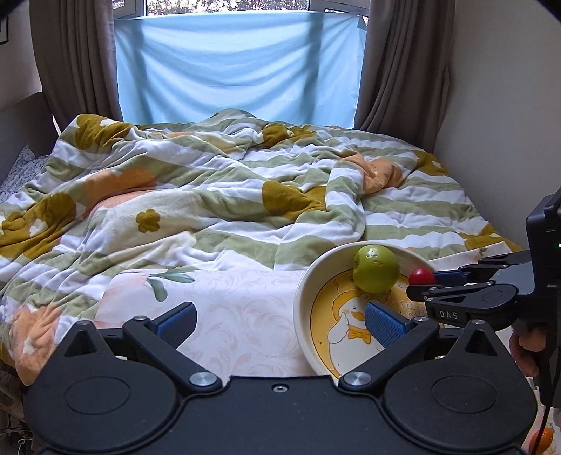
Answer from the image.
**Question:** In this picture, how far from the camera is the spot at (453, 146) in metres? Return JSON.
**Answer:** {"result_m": 0.985}

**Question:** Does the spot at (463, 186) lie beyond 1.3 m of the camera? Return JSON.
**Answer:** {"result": false}

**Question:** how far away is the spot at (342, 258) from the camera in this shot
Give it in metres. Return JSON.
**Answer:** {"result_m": 0.293}

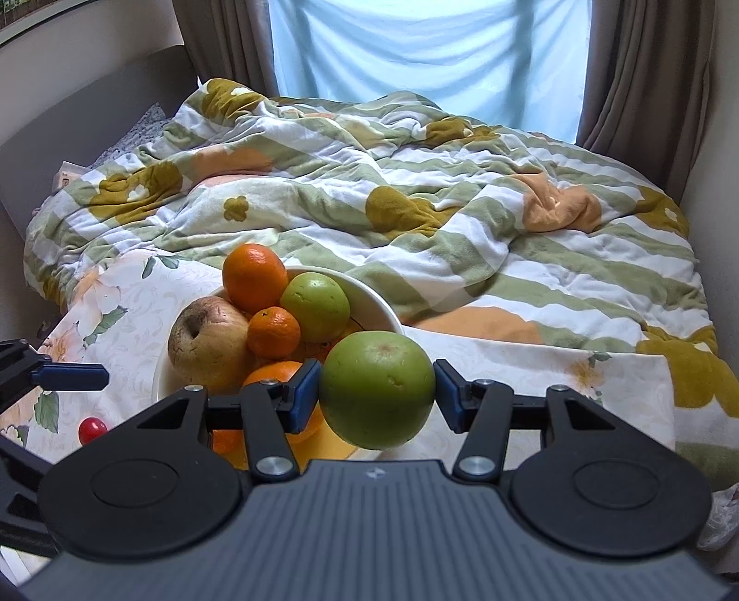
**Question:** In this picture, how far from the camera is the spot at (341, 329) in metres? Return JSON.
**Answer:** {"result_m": 0.260}

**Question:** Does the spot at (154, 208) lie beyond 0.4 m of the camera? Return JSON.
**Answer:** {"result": true}

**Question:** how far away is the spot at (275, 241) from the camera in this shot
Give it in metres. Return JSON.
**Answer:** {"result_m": 0.663}

